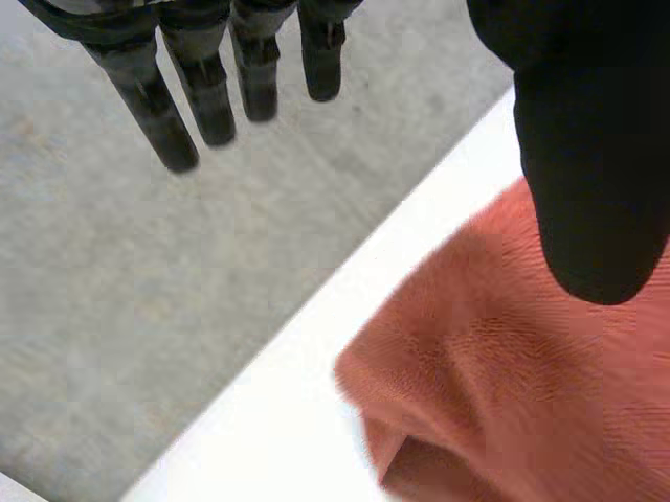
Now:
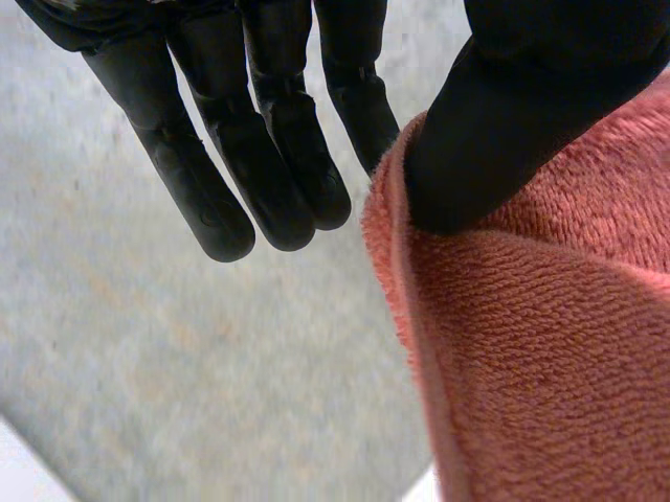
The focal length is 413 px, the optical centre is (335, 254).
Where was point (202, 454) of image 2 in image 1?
[10, 293]
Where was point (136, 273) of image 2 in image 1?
out of view
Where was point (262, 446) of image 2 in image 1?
[95, 281]
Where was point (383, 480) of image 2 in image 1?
[252, 316]
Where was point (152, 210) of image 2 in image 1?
out of view
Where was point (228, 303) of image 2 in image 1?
[26, 96]
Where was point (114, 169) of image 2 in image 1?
out of view
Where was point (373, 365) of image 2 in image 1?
[237, 186]
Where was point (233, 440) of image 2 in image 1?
[54, 276]
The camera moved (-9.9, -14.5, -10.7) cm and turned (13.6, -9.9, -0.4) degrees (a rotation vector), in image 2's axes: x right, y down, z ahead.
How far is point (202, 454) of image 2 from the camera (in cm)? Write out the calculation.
In image 1: (10, 293)
Lens distortion: small
Corrected for the turn = (10, 293) rotated by (-13.6, 9.9, 0.4) degrees = (100, 384)
Disparity in x = 100 - 202 = -102 px
Pixels from centre = 100 - 335 = -235 px
Depth = (focal length * move right - pixels from centre * move ahead) / disparity = (413 * (-9.9) - (-235) * (-10.7)) / (-102) = (-4088.7 - 2514.5) / (-102) = -6603.2 / (-102) = 64.7 cm
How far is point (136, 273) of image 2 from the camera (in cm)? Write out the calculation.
In image 1: out of view, so can't triangulate
Depth: about 66.3 cm
